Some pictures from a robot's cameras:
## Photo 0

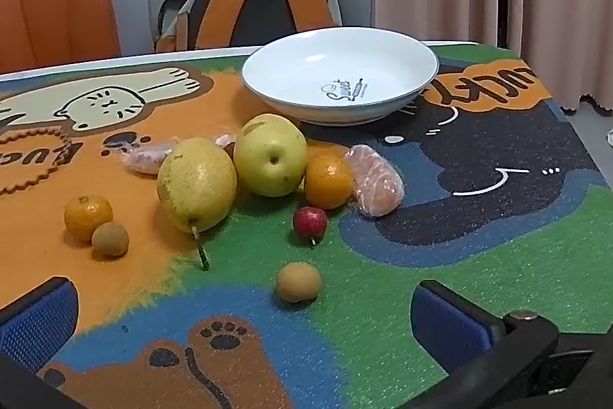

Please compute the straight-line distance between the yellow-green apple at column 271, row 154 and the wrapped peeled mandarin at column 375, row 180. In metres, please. 0.081 meters
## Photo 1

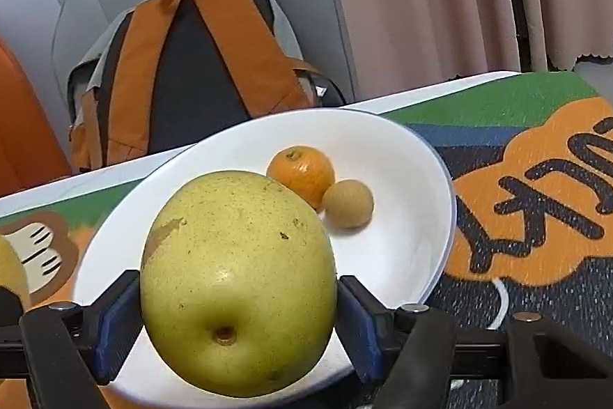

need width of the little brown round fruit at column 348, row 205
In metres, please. 0.029 meters
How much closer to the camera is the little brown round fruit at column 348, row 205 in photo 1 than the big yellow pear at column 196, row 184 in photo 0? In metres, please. 0.096 meters
